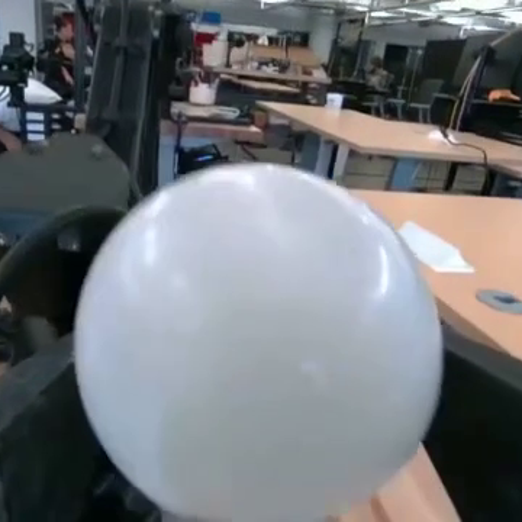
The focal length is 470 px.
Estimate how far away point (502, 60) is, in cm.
326.8
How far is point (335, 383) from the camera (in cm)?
7.1
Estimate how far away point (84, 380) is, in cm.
7.9
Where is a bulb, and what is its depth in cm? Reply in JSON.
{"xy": [258, 340], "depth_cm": 7.1}
